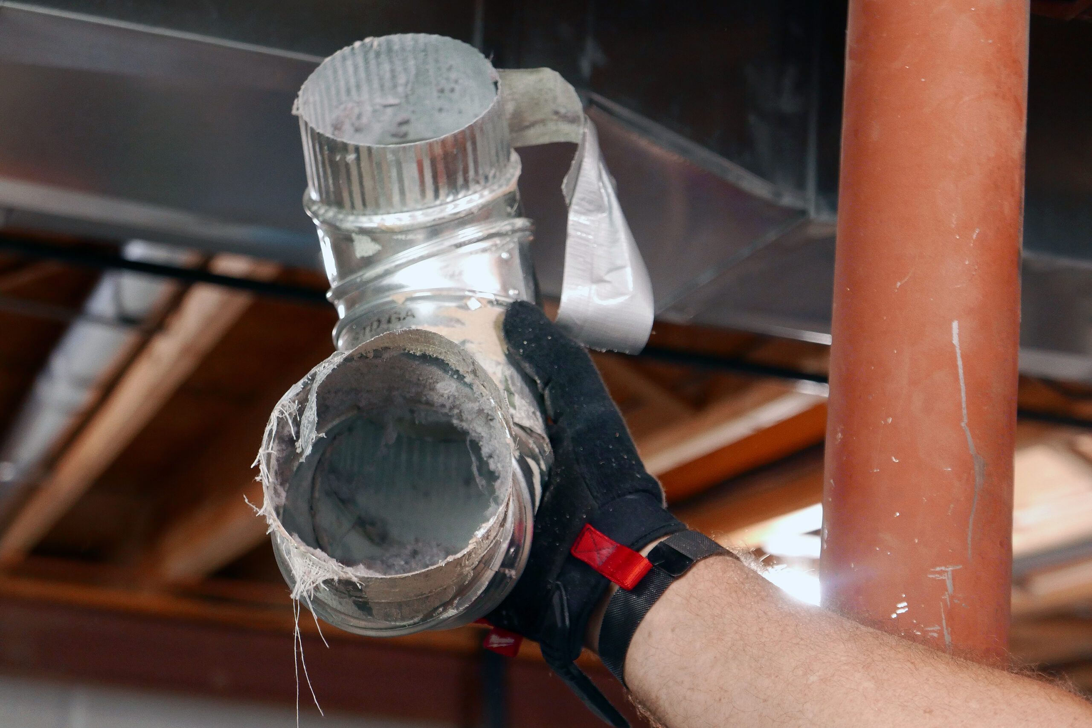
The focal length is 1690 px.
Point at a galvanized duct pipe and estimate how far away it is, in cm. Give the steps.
Position in the image: (408, 349)
Opposite edges: (403, 629), (416, 35)
Size in pixels = sqrt((416 - 403)^2 + (629 - 35)^2) = 594 px
Real size ≈ 26.8 cm
Distance = focal length * real size / size in pixels = 1690 * 26.8 / 594 = 76.2 cm
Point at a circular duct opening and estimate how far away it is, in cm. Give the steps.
Position in the image: (394, 490)
Opposite edges: (283, 518), (492, 466)
Size in pixels = sqrt((492 - 283)^2 + (518 - 466)^2) = 215 px
Real size ≈ 9.7 cm
Distance = focal length * real size / size in pixels = 1690 * 9.7 / 215 = 76.2 cm
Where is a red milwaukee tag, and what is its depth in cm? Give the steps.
Position in the image: (611, 558)
Opposite edges: (576, 538), (643, 578)
Size in pixels = sqrt((643 - 576)^2 + (578 - 538)^2) = 78 px
Real size ≈ 3.1 cm
Distance = focal length * real size / size in pixels = 1690 * 3.1 / 78 = 67.2 cm
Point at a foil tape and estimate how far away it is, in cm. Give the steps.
Position in the image: (592, 217)
Opposite edges: (535, 69), (629, 352)
Size in pixels = sqrt((629 - 535)^2 + (352 - 69)^2) = 298 px
Real size ≈ 14.3 cm
Distance = focal length * real size / size in pixels = 1690 * 14.3 / 298 = 81.1 cm
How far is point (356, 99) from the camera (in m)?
0.810
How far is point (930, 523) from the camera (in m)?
0.715
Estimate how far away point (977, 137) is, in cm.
74.5
